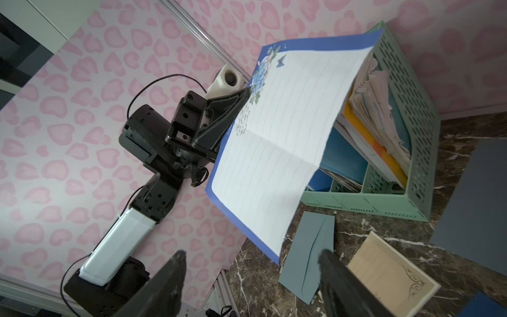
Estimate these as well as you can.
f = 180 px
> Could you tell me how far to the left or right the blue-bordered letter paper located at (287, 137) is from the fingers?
Right 2.8 centimeters.
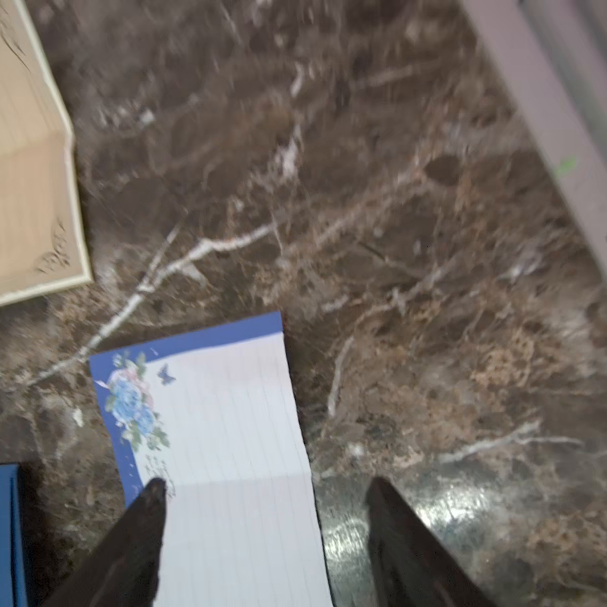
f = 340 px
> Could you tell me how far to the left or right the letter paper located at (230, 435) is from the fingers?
Left 2.1 centimeters.
